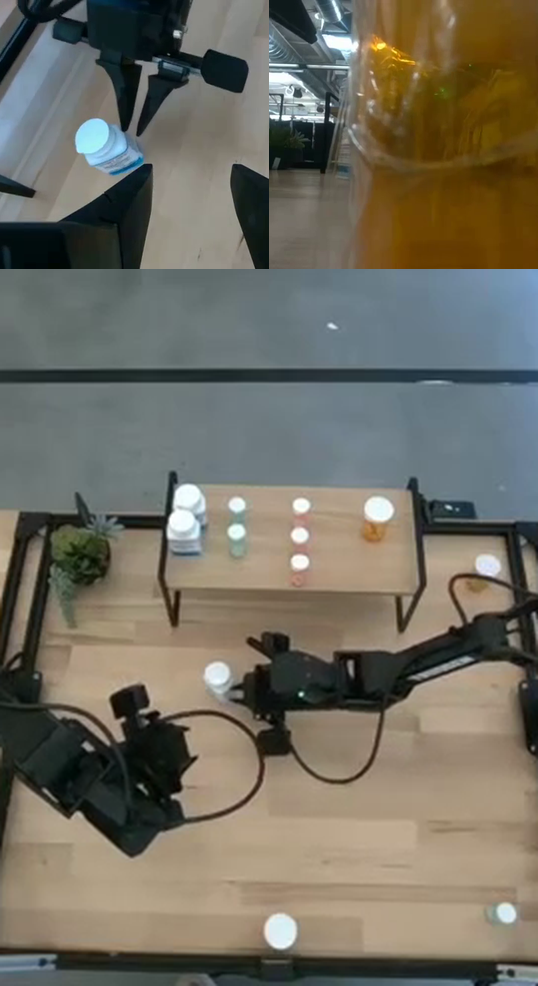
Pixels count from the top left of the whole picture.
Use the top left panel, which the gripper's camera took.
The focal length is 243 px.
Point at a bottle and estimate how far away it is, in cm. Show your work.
Position in the image: (107, 148)
Opposite edges: (90, 166), (124, 132)
Size in pixels = sqrt((124 - 90)**2 + (166 - 132)**2) = 48 px
Physical size ~ 5.0 cm
Distance = focal length * physical size / size in pixels = 243 * 5.0 / 48 = 25.3 cm
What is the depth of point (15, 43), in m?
0.47
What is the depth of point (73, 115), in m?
0.38
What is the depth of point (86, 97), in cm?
38.2
